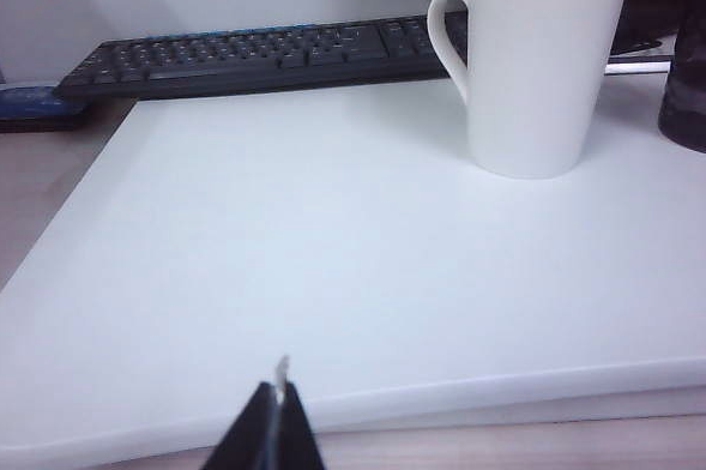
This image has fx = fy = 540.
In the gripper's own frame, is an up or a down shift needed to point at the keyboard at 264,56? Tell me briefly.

Go down.

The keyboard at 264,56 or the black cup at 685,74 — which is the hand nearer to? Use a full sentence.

Of the keyboard and the black cup at 685,74, the one closer to the gripper's fingertips is the black cup.

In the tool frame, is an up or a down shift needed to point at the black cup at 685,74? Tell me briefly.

It's down.

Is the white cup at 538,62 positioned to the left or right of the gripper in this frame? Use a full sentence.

For alignment with the white cup at 538,62, the direction of travel is right.

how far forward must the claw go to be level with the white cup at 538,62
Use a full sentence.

Along where the gripper points, the separation between its tips and the white cup at 538,62 is 22.6 cm.

